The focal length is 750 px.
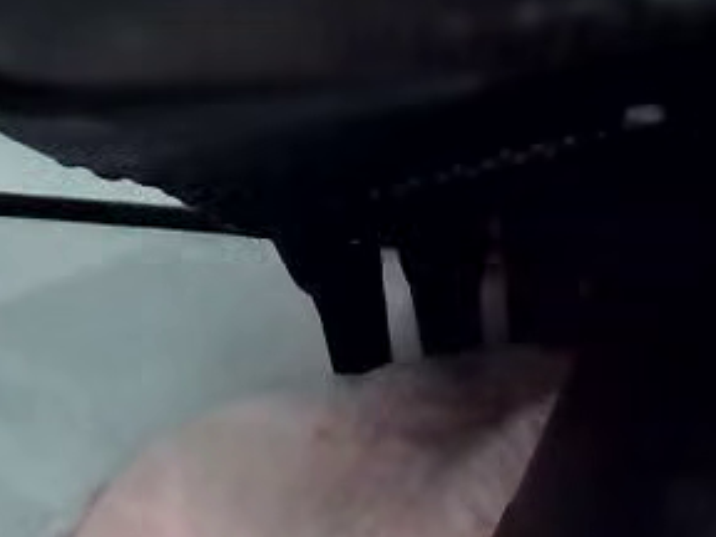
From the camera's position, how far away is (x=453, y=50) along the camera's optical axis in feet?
0.17

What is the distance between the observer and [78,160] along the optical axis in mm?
79

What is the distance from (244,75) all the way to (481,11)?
18 millimetres

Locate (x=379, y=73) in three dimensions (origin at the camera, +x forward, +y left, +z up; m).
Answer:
(0.056, -0.002, 0.013)

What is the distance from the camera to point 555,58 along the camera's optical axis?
0.05 m

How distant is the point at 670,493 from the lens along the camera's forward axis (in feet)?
0.19

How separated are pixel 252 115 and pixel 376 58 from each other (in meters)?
0.01

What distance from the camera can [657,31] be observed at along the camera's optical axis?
0.158ft

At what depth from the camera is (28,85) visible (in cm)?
6.5

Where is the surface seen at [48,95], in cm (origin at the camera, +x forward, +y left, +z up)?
(6.5, 2.2, 1.2)

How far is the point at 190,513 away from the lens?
142mm

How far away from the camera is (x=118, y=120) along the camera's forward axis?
67mm

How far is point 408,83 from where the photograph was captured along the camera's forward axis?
0.184ft

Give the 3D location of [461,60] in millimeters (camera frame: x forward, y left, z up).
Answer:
(53, -7, 13)
